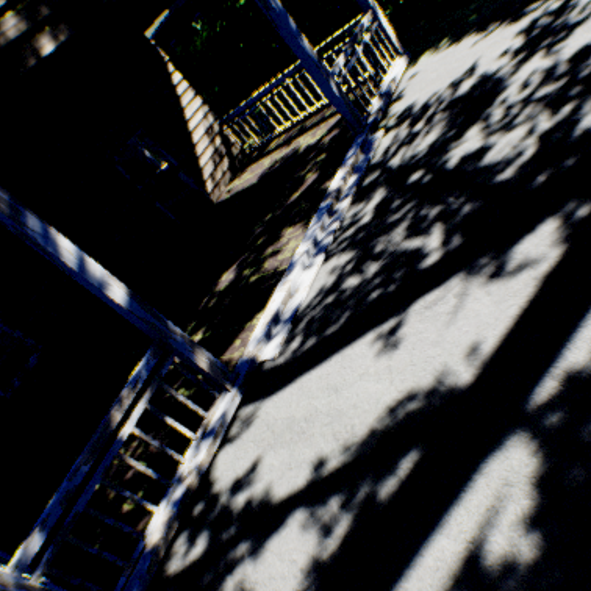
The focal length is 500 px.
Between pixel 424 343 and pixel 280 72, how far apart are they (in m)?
14.9

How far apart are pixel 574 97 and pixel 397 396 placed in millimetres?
3790

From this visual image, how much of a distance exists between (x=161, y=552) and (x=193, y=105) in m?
10.6

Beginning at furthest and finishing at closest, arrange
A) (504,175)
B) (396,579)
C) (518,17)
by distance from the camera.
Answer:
(518,17)
(504,175)
(396,579)

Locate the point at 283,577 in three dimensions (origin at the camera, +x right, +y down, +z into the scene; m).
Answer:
(-0.08, 2.10, 3.63)

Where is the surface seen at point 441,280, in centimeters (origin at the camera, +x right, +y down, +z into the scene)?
(140, -13, 471)

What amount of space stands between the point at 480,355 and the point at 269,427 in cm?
224

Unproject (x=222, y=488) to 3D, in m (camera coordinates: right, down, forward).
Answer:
(-0.70, 1.89, 4.83)

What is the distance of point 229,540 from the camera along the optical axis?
4292 mm

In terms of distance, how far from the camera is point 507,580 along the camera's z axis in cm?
261

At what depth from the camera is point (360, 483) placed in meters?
3.74

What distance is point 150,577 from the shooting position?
449cm

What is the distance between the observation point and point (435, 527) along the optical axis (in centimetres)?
309

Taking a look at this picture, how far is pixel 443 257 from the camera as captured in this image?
4.94m

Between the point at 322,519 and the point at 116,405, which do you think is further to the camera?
the point at 116,405

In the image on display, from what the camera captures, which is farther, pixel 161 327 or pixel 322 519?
pixel 161 327

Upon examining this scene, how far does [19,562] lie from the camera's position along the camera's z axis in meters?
3.99

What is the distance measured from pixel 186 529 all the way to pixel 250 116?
15.4 metres

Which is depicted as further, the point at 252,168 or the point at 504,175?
the point at 252,168

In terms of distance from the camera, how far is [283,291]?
6.37 metres

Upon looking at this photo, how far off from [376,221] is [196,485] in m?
3.77

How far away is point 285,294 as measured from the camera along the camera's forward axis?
6.30m

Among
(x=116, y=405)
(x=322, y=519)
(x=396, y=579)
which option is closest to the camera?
(x=396, y=579)
